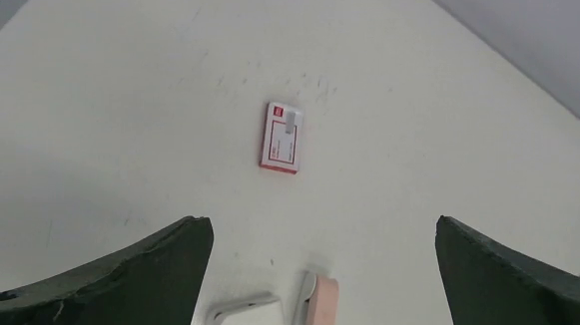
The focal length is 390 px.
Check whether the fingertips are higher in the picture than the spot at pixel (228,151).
No.
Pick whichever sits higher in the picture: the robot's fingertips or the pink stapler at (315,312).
The robot's fingertips.
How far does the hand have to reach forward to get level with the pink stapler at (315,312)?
Approximately 0.047 m.
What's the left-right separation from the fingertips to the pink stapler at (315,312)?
0.004 m to the left.
